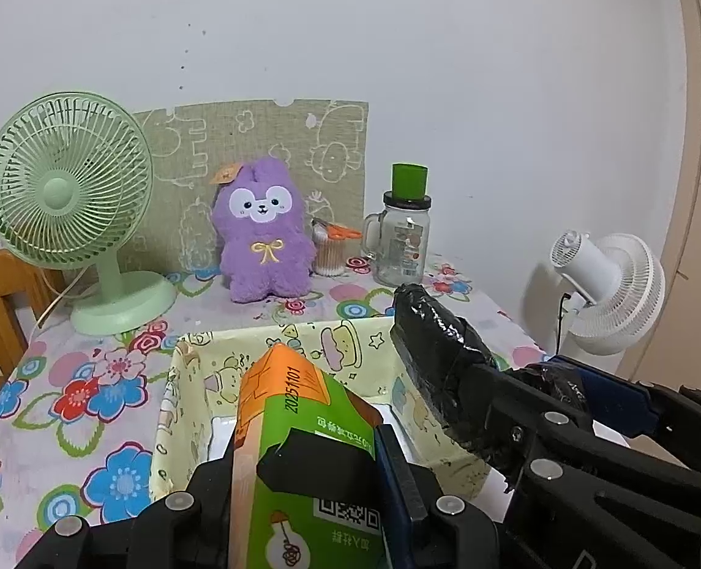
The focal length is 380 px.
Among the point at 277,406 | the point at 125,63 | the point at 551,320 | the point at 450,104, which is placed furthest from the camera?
the point at 551,320

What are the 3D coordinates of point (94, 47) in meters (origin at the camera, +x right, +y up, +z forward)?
(-0.379, 0.395, 0.402)

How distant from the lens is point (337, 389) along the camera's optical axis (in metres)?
0.112

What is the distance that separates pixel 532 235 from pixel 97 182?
0.837 meters

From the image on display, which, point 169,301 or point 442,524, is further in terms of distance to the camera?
point 169,301

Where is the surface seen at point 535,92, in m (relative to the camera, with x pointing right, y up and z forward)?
(0.392, 0.411, 0.649)

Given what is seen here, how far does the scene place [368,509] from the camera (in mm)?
81

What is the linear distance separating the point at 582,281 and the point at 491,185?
0.270 metres

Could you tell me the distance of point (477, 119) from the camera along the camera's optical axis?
64.9cm

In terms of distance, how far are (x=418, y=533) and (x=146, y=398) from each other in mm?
354

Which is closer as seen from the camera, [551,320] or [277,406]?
[277,406]

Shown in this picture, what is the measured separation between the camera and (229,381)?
11.46 inches

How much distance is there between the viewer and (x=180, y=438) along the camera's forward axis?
200 millimetres

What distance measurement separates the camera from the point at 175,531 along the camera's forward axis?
0.057 m

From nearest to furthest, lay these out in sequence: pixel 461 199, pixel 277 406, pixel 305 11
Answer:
pixel 277 406, pixel 305 11, pixel 461 199

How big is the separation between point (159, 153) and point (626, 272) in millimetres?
917

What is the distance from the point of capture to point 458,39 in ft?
1.859

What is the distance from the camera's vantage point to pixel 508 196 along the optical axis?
0.740 m

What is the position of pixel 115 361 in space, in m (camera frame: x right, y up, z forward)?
(-0.279, -0.086, 0.379)

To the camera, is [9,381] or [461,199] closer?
[9,381]

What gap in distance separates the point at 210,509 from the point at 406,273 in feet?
1.721

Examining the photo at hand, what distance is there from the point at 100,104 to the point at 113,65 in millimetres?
228

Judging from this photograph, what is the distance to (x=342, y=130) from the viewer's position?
1.959 feet
